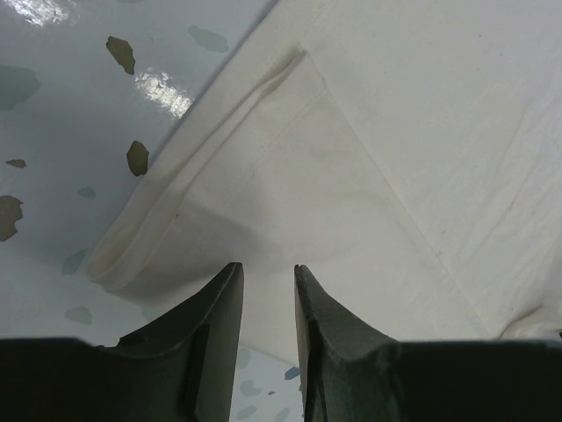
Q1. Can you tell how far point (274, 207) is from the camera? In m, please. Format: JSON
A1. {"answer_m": 0.175}

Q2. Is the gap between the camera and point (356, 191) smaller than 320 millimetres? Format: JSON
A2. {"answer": true}

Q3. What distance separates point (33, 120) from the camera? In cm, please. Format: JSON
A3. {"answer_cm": 11.5}

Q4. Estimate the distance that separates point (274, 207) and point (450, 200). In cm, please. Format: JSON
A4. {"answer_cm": 14.8}

